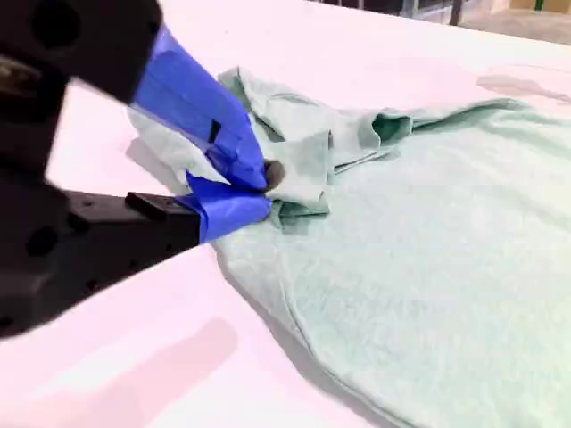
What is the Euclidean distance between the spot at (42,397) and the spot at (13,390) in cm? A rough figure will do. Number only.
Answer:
1
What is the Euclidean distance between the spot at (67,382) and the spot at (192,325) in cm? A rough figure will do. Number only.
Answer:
4
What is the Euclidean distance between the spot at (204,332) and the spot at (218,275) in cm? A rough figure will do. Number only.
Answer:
3
